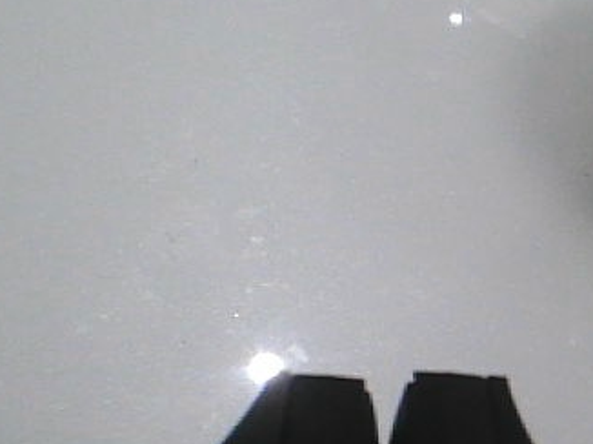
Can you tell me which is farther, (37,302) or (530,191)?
(530,191)

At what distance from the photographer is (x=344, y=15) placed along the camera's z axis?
48.6 cm

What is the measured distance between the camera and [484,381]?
112 millimetres

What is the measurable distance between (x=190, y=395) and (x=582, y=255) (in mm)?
176

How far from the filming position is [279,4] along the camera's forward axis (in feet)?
1.611

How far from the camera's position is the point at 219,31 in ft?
1.555

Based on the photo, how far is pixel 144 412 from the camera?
0.327 m

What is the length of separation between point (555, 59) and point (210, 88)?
0.182 meters

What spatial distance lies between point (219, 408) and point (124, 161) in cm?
13.5

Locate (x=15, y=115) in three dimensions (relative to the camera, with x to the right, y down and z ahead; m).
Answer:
(-0.128, -0.049, 0.429)

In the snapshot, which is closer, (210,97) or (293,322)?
(293,322)

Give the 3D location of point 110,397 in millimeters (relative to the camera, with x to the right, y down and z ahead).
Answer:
(-67, 64, 331)

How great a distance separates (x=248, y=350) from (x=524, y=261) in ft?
0.407

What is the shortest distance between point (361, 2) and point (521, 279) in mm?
201

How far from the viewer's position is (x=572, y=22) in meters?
0.488

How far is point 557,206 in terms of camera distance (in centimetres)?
39.6

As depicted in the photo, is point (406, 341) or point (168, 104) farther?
point (168, 104)

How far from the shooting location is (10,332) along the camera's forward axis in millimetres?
350

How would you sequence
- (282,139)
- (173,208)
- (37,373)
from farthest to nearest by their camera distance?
1. (282,139)
2. (173,208)
3. (37,373)

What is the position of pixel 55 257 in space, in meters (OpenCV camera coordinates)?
(-0.097, 0.015, 0.374)

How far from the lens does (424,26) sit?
48.2 centimetres

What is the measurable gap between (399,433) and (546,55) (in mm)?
401

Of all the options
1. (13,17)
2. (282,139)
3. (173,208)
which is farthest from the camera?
(13,17)
